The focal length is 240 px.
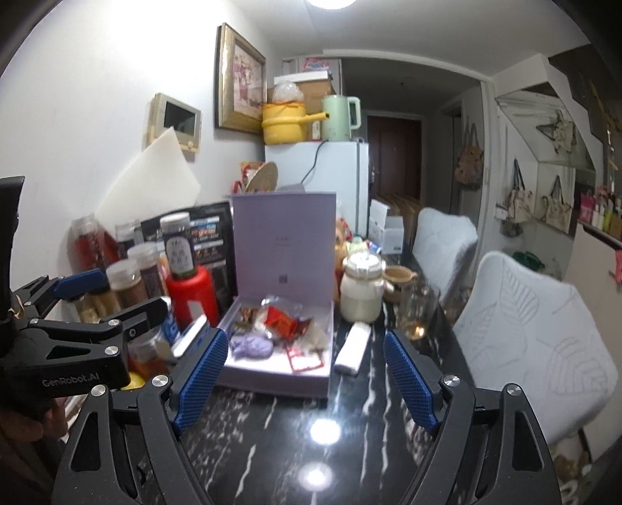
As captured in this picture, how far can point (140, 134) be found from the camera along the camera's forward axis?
0.433 m

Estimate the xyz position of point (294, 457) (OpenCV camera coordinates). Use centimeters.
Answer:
(-1.7, 26.3, 24.8)

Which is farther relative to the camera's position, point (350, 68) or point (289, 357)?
point (350, 68)

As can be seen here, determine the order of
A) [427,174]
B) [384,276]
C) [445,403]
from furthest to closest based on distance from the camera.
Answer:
[427,174] > [384,276] > [445,403]

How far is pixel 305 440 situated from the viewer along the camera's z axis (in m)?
0.276

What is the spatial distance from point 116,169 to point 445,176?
3498 millimetres

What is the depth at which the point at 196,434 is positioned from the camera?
0.267 metres

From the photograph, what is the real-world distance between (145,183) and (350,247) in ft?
2.165

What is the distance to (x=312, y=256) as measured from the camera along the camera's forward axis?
1.647 ft

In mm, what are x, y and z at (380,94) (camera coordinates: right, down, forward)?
(909, -2110, 2299)

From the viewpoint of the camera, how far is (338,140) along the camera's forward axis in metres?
1.021

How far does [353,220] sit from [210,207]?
789 mm

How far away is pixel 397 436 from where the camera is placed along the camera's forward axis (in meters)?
0.268

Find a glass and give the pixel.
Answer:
(418, 311)

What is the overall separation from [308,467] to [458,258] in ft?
1.936

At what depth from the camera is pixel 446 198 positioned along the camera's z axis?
9.196ft

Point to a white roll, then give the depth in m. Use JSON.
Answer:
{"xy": [353, 348], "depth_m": 0.431}

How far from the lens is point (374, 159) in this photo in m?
3.535

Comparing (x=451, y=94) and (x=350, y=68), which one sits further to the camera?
(x=451, y=94)
